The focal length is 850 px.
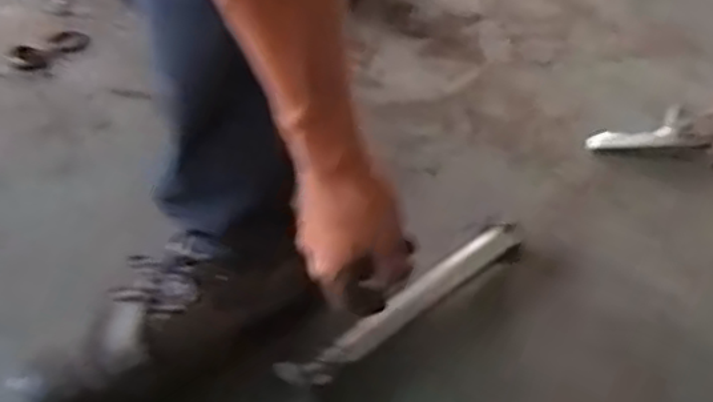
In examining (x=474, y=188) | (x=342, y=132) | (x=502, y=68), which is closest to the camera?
(x=342, y=132)

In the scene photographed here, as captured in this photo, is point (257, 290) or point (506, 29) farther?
point (506, 29)

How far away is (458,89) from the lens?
3.412 ft

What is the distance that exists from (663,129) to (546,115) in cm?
13.5

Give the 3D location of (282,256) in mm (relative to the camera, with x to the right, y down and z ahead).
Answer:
(-63, 48, 729)

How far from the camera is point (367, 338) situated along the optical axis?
724 mm

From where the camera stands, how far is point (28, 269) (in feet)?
2.625

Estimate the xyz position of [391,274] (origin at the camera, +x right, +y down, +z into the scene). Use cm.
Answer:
(2.4, 5.0, 57.0)

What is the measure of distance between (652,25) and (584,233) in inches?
19.11

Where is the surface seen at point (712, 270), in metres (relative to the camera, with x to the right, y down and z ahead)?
(0.359, 0.071, 0.839)

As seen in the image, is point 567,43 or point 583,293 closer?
point 583,293

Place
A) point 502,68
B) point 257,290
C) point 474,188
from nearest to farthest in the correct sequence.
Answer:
point 257,290, point 474,188, point 502,68

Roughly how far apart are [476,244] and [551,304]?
3.56 inches

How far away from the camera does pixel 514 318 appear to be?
769 mm

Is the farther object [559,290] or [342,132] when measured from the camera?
[559,290]

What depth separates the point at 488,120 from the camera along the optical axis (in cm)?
100.2

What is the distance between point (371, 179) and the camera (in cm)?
51.1

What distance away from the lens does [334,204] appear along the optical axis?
51.3cm

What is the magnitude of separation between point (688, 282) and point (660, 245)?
5.0cm

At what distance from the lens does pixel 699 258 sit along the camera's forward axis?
0.849 meters

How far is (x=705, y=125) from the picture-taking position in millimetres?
953

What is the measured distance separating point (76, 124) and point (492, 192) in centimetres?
47.0

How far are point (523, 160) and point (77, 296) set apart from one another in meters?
0.494
